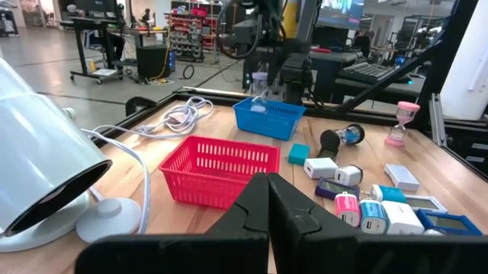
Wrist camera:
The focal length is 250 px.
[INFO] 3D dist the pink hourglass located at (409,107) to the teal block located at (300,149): 28.1 centimeters.
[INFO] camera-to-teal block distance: 48.7 centimeters.
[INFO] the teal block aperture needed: 3.4 centimeters.
